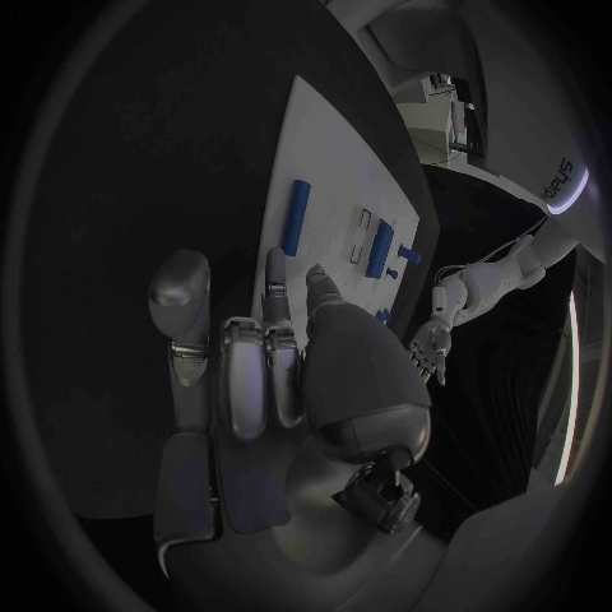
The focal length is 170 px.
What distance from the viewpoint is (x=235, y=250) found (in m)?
0.127

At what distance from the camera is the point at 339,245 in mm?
195

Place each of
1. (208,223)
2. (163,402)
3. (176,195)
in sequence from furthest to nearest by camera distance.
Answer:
1. (163,402)
2. (208,223)
3. (176,195)

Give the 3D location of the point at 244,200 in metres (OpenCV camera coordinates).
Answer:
(-0.043, -0.063, 0.116)

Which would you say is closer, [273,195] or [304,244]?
[273,195]

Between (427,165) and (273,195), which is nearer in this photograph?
(273,195)

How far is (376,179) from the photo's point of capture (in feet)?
0.639

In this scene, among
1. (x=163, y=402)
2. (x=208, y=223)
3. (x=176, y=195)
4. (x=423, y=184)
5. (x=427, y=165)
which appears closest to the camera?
(x=176, y=195)

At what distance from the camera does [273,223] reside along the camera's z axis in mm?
135

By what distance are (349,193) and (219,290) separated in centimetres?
15.9

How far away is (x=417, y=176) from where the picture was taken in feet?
0.905

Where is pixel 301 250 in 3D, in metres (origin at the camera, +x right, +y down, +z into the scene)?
(0.000, -0.043, 0.164)

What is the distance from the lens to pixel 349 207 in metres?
0.182

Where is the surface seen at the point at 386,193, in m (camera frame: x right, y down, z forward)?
(0.129, -0.136, 0.220)

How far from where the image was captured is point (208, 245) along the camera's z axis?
11.3cm

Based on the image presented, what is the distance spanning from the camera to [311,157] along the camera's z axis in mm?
131

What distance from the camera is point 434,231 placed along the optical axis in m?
0.496

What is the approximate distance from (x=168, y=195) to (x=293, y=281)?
0.408ft

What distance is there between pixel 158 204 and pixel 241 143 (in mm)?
66

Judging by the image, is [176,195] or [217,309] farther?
[217,309]

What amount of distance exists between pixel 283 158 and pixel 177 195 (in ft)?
0.269

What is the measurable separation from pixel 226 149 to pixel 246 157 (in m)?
0.016

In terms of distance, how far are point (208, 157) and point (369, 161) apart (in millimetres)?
182
